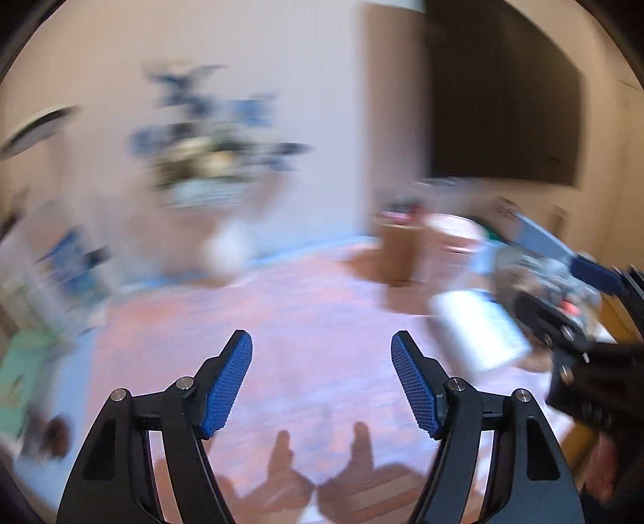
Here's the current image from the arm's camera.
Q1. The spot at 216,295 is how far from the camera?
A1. 43.7 cm

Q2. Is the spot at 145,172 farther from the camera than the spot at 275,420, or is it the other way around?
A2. the spot at 145,172

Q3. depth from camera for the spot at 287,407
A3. 26.8 cm

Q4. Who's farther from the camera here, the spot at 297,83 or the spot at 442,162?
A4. the spot at 442,162

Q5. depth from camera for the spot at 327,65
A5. 34.7 cm

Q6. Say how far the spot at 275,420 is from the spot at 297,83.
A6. 52.9 cm

